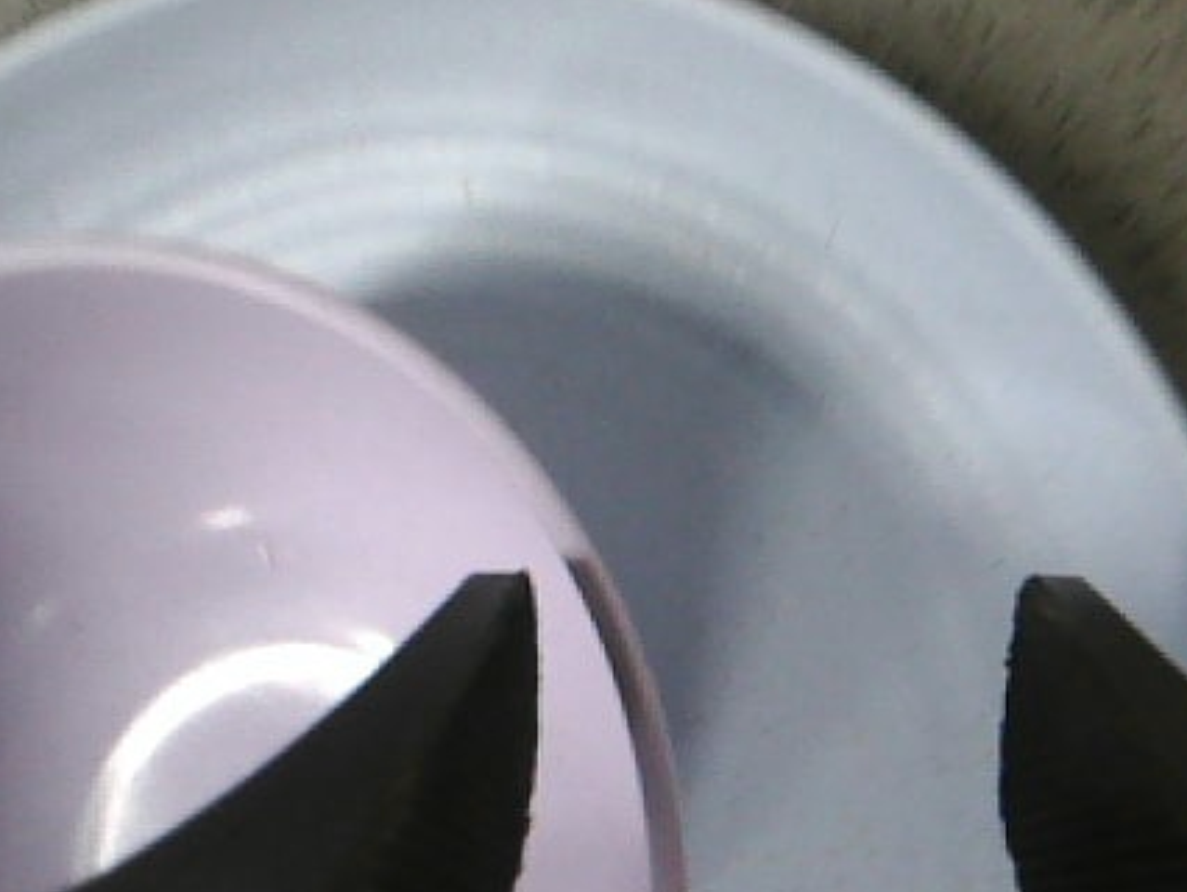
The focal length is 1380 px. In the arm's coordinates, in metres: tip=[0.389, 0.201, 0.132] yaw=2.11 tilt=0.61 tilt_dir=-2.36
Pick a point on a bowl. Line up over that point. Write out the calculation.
Bowl: pixel (188, 486)
Where the gripper would land: (844, 664)
Gap right in the picture ~ -0.084 m
Gap up in the picture ~ 0.021 m
Picture right, in the arm's axes = (cos(yaw), sin(yaw)) = (cos(2.11), sin(2.11)) = (-0.513, 0.858)
Picture up, in the arm's axes = (-sin(yaw), cos(yaw)) = (-0.858, -0.513)
Move = gap right * picture right + gap up * picture up = -0.084 * (-0.513, 0.858) + 0.021 * (-0.858, -0.513) = (0.025, -0.083) m
New position = tip + move = (0.389, 0.201) + (0.025, -0.083) = (0.414, 0.118) m
Distance to move = sqrt(0.025**2 + (-0.083)**2) = 0.087 m
Lined up before moving (within 0.02 m)? 0.087 >= 0.02, so no
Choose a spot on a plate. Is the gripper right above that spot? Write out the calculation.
Plate: pixel (826, 388)
Where the gripper would land: (844, 664)
Gap right in the picture ~ -0.003 m
Gap up in the picture ~ 0.037 m
Picture right, in the arm's axes = (cos(yaw), sin(yaw)) = (cos(2.11), sin(2.11)) = (-0.513, 0.858)
Picture up, in the arm's axes = (-sin(yaw), cos(yaw)) = (-0.858, -0.513)
Move = gap right * picture right + gap up * picture up = -0.003 * (-0.513, 0.858) + 0.037 * (-0.858, -0.513) = (-0.030, -0.022) m
New position = tip + move = (0.389, 0.201) + (-0.030, -0.022) = (0.359, 0.179) m
Distance to move = sqrt((-0.030)**2 + (-0.022)**2) = 0.037 m
Lined up (within 0.02 m)? 0.037 >= 0.02, so no
